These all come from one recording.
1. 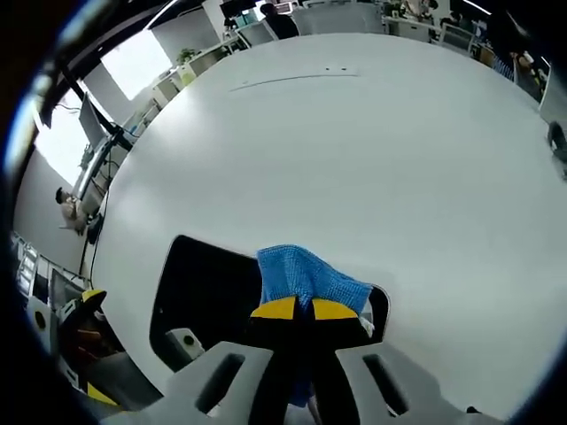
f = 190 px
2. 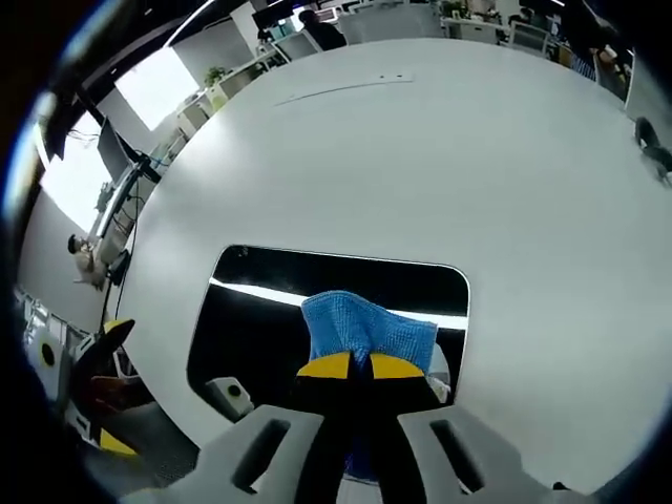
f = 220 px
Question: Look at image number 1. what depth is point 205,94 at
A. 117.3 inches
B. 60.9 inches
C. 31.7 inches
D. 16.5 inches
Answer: D. 16.5 inches

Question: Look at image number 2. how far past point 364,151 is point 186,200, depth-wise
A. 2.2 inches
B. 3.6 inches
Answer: B. 3.6 inches

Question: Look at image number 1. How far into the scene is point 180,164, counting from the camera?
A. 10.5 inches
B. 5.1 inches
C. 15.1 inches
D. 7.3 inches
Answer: A. 10.5 inches

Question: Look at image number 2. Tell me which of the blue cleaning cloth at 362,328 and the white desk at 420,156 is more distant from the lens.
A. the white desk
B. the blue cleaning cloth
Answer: A. the white desk

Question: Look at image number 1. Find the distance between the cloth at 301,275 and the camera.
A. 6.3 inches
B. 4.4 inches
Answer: B. 4.4 inches

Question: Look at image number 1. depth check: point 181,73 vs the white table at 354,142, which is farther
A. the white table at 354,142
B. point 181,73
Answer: B. point 181,73

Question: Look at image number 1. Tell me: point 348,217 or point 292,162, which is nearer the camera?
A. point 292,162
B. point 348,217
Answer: B. point 348,217

